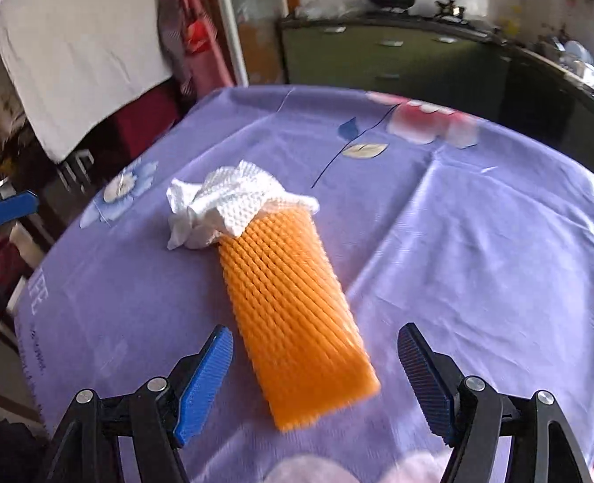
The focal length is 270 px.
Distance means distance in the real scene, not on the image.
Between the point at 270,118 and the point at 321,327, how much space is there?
1.023 feet

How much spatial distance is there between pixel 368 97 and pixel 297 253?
0.864 feet

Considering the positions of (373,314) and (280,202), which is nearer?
(373,314)

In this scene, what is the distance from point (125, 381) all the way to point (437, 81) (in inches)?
72.71

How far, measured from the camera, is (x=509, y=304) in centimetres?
13.7

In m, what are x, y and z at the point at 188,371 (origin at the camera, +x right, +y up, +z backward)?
(-0.038, -0.044, -0.081)

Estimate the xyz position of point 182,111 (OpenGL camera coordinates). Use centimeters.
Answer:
(-63.8, 73.3, -129.9)

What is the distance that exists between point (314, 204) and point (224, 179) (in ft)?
0.24

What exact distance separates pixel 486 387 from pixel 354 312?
99 mm

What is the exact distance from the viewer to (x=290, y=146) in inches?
11.46

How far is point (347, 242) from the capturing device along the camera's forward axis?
0.19m

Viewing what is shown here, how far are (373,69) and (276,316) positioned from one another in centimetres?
172.7

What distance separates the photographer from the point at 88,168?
3.937ft

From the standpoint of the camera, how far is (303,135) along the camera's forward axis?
0.30m

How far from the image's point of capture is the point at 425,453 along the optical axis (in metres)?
0.10

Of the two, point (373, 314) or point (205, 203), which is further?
point (205, 203)

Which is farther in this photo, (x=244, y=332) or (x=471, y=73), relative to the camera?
(x=471, y=73)

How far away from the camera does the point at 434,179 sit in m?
0.22

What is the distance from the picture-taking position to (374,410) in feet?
0.38

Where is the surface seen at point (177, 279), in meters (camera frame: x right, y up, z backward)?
(-0.093, -0.028, -0.194)

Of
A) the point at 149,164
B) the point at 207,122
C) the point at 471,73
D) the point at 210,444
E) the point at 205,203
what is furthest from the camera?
the point at 471,73

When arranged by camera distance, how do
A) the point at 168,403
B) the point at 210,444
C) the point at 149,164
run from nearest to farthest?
the point at 168,403 → the point at 210,444 → the point at 149,164

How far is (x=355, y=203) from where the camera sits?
0.712 feet
